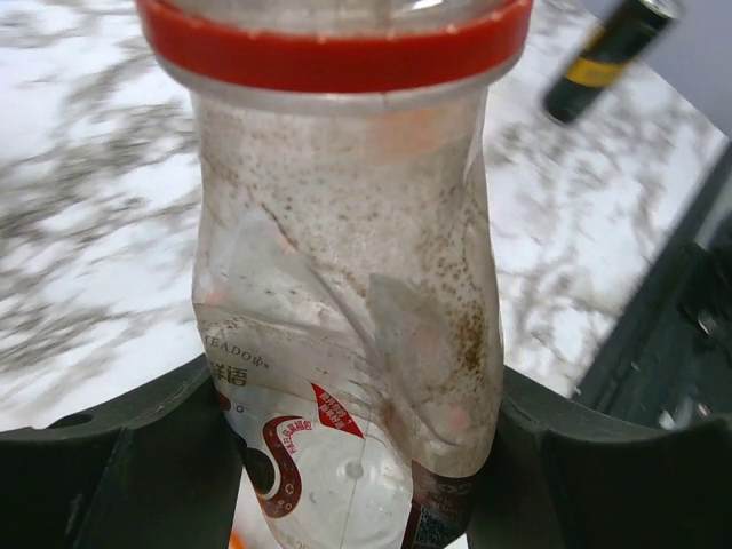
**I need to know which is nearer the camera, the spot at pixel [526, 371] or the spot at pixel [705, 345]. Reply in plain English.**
Between the spot at pixel [705, 345] and the spot at pixel [526, 371], the nearer to the camera turns out to be the spot at pixel [526, 371].

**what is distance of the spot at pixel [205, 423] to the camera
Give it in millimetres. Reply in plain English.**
The distance from the camera to the spot at pixel [205, 423] is 99 mm.

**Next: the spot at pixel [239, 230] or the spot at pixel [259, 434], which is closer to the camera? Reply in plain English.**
For the spot at pixel [239, 230] versus the spot at pixel [259, 434], closer to the camera is the spot at pixel [239, 230].

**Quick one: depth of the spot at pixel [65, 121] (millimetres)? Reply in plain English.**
The camera is separated from the spot at pixel [65, 121] by 345 mm.

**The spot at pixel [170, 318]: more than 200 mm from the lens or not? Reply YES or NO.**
YES

